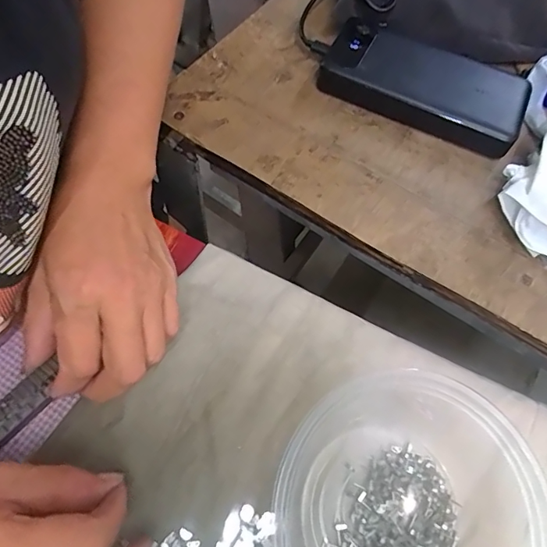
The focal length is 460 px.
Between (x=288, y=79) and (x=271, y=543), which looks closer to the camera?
(x=271, y=543)

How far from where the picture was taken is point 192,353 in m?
0.29

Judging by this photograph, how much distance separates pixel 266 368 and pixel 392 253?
0.359 feet

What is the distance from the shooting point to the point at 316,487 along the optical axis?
268mm

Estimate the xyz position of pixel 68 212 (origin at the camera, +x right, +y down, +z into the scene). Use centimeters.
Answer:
(-11.0, -3.4, 25.0)

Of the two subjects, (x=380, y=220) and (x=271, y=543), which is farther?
(x=380, y=220)

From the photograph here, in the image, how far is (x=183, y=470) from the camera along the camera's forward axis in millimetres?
265

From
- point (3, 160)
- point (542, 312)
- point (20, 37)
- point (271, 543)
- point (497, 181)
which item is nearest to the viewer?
point (20, 37)

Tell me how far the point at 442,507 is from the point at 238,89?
317 millimetres

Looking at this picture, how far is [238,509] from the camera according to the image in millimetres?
258

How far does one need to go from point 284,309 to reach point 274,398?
58 millimetres

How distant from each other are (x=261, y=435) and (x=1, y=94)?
21.5 centimetres

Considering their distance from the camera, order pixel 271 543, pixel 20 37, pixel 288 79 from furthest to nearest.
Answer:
pixel 288 79 → pixel 271 543 → pixel 20 37

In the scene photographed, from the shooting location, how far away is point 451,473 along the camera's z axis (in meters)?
0.28

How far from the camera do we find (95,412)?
273 millimetres

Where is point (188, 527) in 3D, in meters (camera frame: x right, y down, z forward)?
(-0.044, 0.133, 0.253)

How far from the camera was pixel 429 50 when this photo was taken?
1.143ft

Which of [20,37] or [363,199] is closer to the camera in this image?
[20,37]

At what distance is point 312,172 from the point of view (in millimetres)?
326

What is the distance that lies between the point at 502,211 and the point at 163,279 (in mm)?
230

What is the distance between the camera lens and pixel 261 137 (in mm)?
337

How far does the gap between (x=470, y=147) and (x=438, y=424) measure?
201 mm

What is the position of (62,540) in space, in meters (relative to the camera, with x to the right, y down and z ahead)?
(-0.086, 0.108, 0.200)
